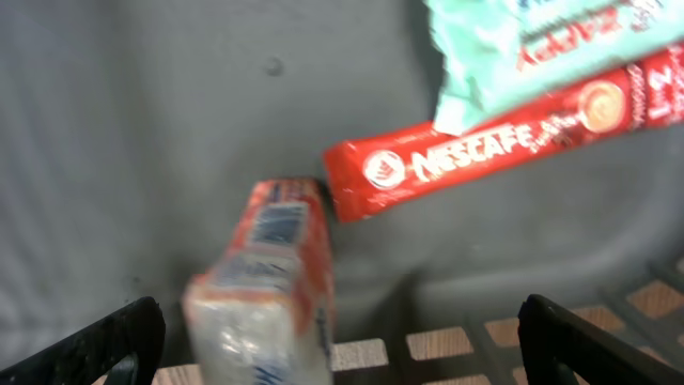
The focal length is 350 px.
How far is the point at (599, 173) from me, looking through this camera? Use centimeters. 14.9 cm
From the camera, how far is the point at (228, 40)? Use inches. 4.7 in
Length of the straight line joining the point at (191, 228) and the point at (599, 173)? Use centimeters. 17.5 cm
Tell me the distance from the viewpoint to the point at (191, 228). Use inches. 5.6 in
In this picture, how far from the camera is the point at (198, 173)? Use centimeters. 13.6 cm
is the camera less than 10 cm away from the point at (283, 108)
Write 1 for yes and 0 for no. 0
